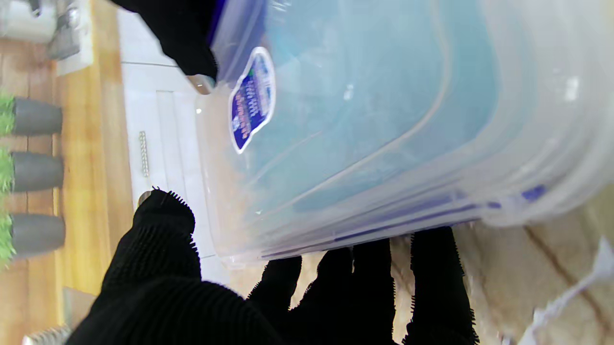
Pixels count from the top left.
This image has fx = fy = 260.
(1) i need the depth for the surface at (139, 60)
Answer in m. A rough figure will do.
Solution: Its depth is about 0.46 m.
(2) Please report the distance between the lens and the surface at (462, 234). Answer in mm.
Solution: It's about 119 mm away.
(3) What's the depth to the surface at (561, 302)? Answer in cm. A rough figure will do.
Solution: It's 9 cm away.
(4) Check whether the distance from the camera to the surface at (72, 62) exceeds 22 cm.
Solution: yes
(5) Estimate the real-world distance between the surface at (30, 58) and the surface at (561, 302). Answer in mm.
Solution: The distance is about 609 mm.
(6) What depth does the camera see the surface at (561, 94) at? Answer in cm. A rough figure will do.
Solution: It's about 9 cm away.
